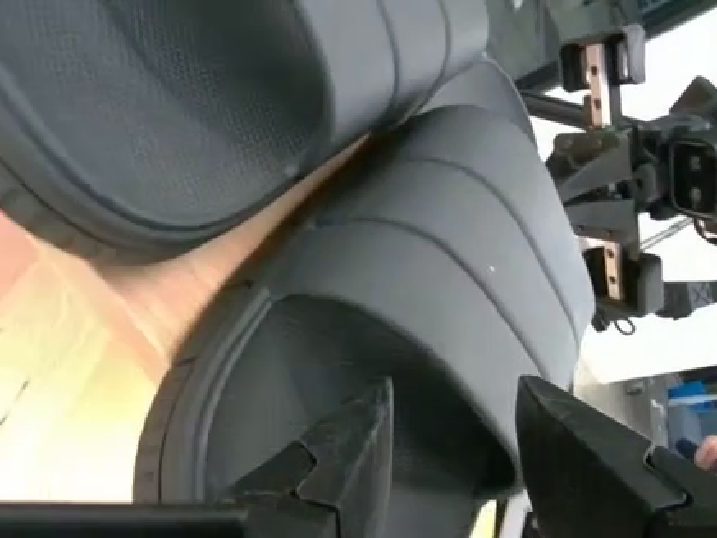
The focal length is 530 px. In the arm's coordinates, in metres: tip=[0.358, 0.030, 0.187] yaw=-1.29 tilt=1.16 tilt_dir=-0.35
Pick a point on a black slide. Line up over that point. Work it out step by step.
Black slide: at (132, 115)
Where the gripper would land: (36, 483)
Offset right in the image ≈ -0.065 m, after correcting for the viewing angle (in raw pixels, the point is right of the landing spot)
Offset up in the image ≈ 0.042 m
Image right, in the arm's axes = (cos(yaw), sin(yaw)) = (cos(-1.29), sin(-1.29)) = (0.277, -0.961)
Image up, in the arm's axes = (-sin(yaw), cos(yaw)) = (0.961, 0.277)
Move = offset right × image right + offset up × image up = -0.065 × (0.277, -0.961) + 0.042 × (0.961, 0.277) = (0.022, 0.074) m
New position = tip + move = (0.358, 0.030) + (0.022, 0.074) = (0.380, 0.104) m
Distance to move = √(0.022² + 0.074²) = 0.077 m
Lined up to begin with (within 0.02 m)? 0.077 ≥ 0.02, so no
